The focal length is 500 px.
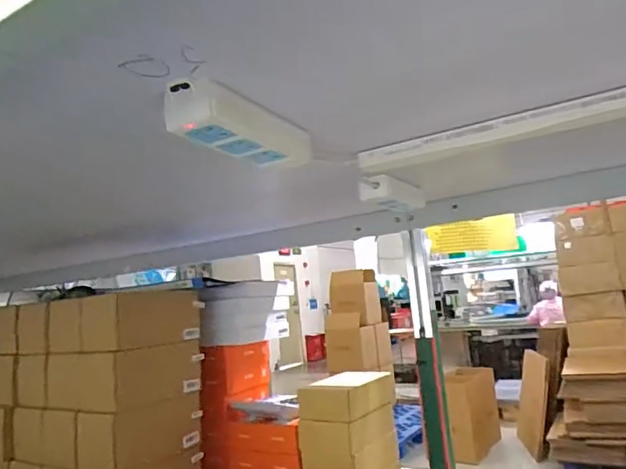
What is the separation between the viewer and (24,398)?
988mm

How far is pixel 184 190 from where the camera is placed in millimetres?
1255

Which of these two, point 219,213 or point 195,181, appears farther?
point 219,213

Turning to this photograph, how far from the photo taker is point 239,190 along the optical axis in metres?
1.366

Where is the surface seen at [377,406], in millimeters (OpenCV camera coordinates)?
(131, 349, 1008)

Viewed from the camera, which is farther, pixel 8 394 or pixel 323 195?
pixel 323 195

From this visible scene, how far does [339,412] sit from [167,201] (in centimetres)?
66.0

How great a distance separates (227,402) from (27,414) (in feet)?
1.263

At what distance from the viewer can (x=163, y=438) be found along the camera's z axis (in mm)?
933

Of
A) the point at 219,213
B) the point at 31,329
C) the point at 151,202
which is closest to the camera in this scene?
the point at 31,329

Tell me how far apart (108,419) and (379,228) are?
63.0 cm

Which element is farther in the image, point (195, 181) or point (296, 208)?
point (296, 208)

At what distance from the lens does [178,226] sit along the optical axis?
1318mm

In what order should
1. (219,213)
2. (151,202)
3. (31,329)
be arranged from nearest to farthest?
(31,329), (151,202), (219,213)

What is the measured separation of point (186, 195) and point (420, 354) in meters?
0.690

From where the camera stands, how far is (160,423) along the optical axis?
0.926m

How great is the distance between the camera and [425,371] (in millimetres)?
1082

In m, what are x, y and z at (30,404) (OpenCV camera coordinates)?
(-0.556, 0.335, 0.979)

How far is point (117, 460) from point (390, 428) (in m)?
0.542

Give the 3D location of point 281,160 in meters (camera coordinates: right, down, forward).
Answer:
(-0.031, -0.073, 0.489)

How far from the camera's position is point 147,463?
2.940ft

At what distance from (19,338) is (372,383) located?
28.57 inches

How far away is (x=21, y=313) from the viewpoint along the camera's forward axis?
1033 millimetres
